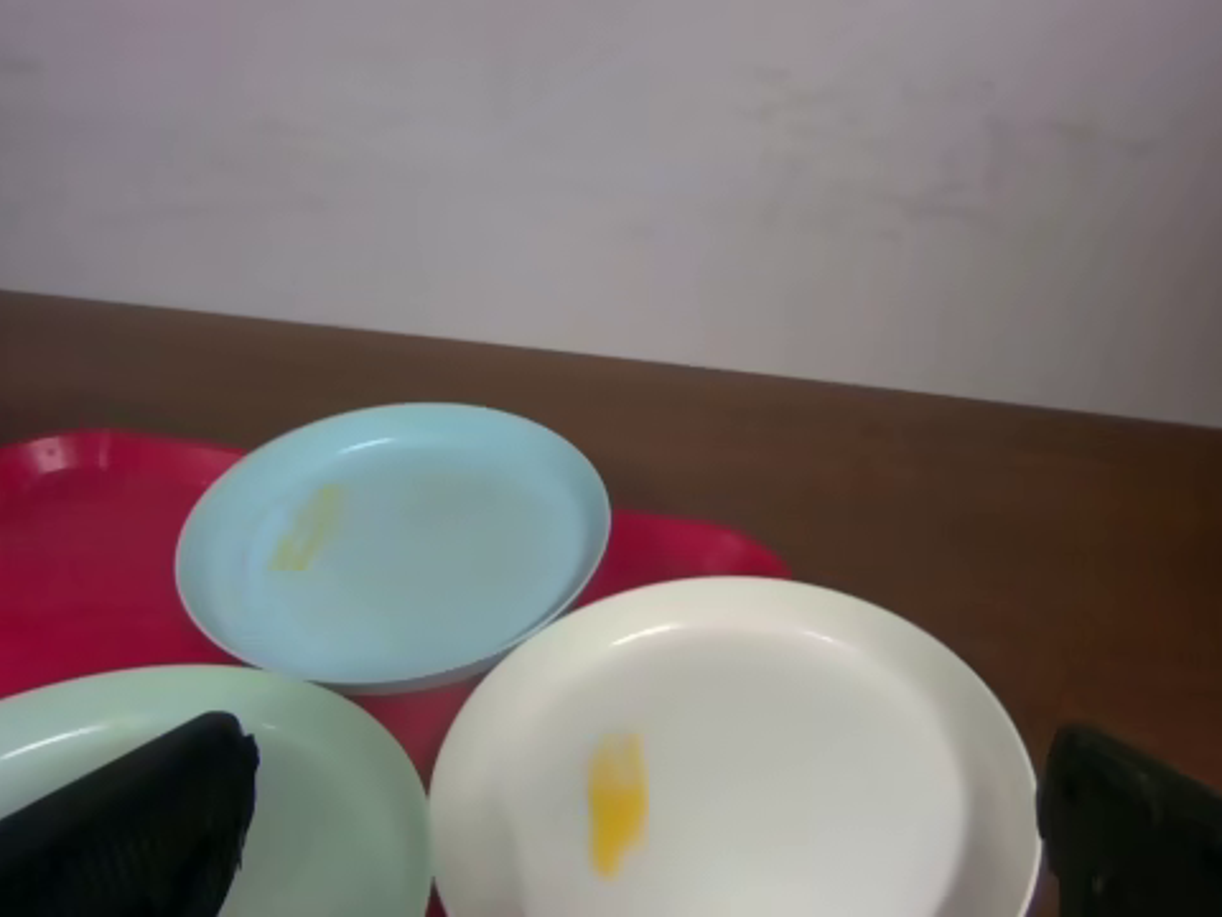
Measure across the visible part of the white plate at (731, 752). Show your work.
Physical size: about 18.5 cm
Edge pixels: (444, 747), (1022, 747)
Apparent size = 1022 - 444 = 578 px
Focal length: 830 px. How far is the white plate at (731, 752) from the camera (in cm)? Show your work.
Distance = focal length * physical size / apparent size = 830 * 18.5 / 578 = 26.6 cm
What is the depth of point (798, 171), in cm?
55.4
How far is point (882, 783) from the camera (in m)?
0.270
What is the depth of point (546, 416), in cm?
54.0
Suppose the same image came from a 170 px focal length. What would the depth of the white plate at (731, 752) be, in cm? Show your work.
Distance = focal length * physical size / apparent size = 170 * 18.5 / 578 = 5.4 cm
